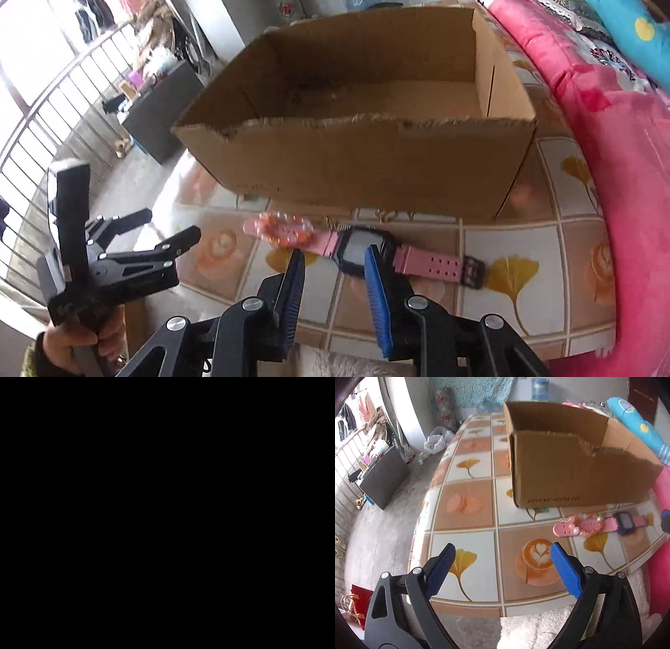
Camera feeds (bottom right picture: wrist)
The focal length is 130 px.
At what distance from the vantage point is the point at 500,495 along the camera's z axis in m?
0.21

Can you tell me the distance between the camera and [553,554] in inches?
3.99

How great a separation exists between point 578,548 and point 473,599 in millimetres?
151

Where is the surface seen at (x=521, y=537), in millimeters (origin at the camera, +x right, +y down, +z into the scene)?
(24, 36, 168)

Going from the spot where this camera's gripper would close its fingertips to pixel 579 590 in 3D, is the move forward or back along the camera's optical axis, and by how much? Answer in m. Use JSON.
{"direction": "back", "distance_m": 0.076}

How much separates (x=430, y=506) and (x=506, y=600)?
0.641 feet

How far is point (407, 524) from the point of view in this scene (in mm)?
770

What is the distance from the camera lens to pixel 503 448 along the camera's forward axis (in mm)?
295

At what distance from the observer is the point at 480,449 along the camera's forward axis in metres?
0.30

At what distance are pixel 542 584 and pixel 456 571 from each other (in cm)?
10.9

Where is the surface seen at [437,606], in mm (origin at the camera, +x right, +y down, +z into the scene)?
(-86, 127, 116)

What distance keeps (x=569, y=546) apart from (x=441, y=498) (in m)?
0.22

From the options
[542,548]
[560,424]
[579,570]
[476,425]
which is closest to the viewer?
[579,570]

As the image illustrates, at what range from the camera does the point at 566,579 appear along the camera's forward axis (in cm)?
7.3

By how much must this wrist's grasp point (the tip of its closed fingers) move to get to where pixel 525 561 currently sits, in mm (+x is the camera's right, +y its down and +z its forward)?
(27, 28, 19)

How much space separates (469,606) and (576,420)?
455mm

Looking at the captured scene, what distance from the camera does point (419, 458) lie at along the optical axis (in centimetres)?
121.9

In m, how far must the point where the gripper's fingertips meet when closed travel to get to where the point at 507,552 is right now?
0.03

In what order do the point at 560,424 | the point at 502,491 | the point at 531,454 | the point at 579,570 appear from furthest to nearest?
the point at 560,424 > the point at 502,491 > the point at 531,454 > the point at 579,570

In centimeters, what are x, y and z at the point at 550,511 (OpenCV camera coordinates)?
(7.1, 0.2, 18.6)

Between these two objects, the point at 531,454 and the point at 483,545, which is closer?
the point at 531,454

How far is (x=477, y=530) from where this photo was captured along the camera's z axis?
0.18 meters

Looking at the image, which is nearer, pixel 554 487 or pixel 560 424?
pixel 554 487

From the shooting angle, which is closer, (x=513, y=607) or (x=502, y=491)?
(x=513, y=607)

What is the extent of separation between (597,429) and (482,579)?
46.4cm

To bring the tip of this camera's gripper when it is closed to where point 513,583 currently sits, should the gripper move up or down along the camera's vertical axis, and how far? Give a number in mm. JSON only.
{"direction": "down", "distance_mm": 53}

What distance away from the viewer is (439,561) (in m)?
0.08
